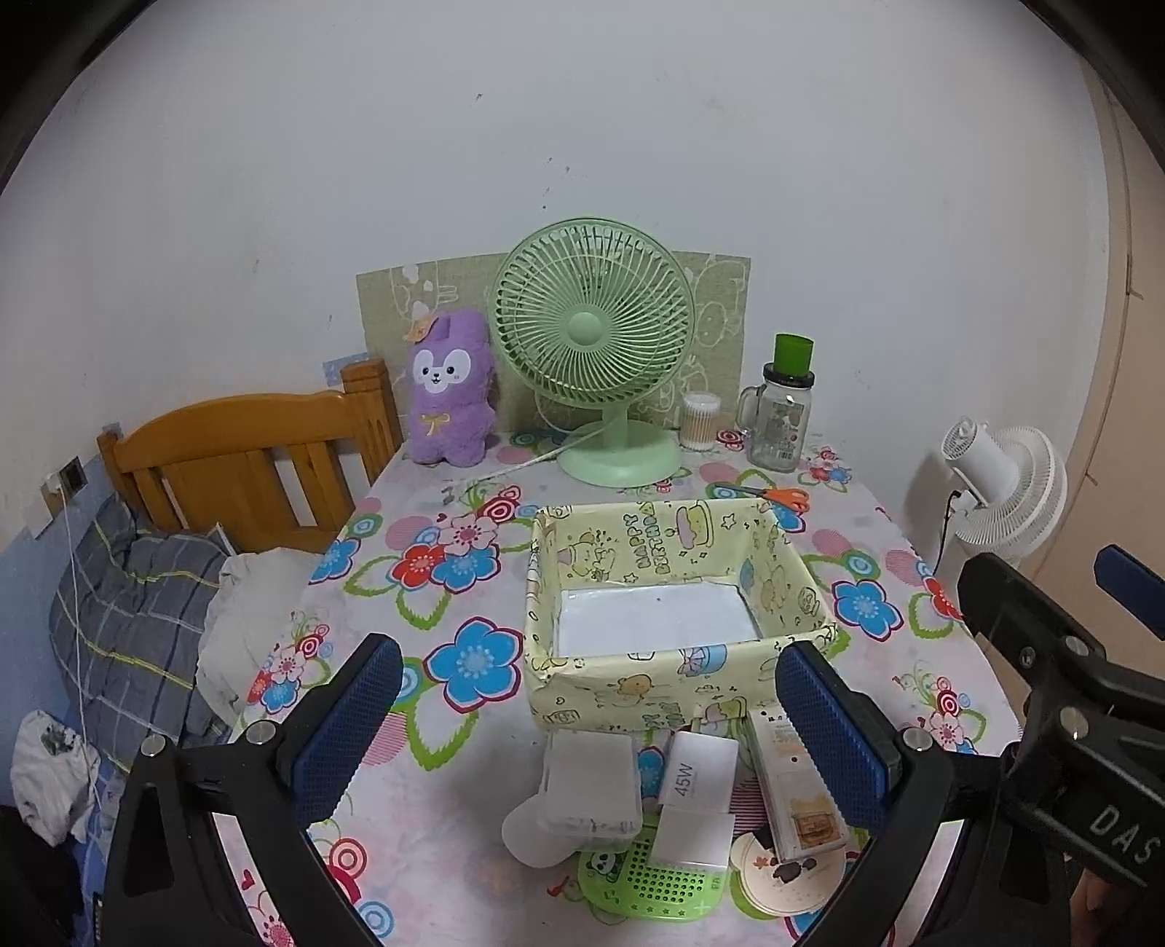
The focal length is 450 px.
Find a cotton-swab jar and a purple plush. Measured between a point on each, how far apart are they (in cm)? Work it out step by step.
Cotton-swab jar: at (700, 420), depth ~ 62.4 cm
Purple plush: at (448, 386), depth ~ 57.7 cm
Offset across the image ~ 35.4 cm
Depth offset = 62.4 - 57.7 = 4.7 cm
Straight-line distance = sqrt(offset across the image**2 + depth offset**2) = sqrt(35.4**2 + 4.7**2) = 35.7 cm
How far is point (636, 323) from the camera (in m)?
0.41
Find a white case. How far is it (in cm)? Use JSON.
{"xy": [590, 790], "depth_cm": 21.9}
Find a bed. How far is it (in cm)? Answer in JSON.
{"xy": [218, 466], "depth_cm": 69.4}
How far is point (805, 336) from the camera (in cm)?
62.0
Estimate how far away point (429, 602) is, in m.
0.41
